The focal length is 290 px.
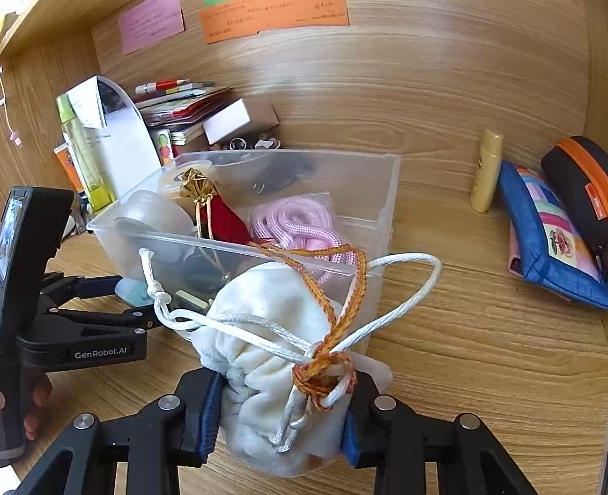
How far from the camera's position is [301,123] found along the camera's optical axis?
0.378 m

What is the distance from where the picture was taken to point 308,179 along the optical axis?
0.973 ft

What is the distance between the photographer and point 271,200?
33.2 cm

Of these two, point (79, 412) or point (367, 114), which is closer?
point (79, 412)

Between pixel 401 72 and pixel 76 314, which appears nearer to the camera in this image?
pixel 76 314

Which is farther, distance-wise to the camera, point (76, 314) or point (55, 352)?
point (76, 314)

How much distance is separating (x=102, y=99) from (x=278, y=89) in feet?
0.800

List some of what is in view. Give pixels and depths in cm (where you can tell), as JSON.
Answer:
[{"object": "white drawstring pouch", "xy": [273, 340], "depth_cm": 8.6}, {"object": "blue pouch", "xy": [550, 237]}, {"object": "clear plastic bin", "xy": [386, 185]}, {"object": "yellow tube", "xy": [485, 171], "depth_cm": 27.9}, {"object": "orange-rimmed case", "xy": [593, 195]}]

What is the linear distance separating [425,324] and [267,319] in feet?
0.511

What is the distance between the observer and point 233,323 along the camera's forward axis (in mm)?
89

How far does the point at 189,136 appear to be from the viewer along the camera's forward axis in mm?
336

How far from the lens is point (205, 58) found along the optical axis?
1.152 ft

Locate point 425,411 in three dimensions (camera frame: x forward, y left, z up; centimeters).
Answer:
(14.7, -7.9, -9.8)

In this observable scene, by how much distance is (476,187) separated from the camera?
0.998ft

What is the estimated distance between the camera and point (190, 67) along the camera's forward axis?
36.5cm

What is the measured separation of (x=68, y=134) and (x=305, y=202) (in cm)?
36.8

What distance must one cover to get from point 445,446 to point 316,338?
5.3 cm

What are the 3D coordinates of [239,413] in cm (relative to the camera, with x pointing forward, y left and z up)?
(8.0, 2.0, -5.3)
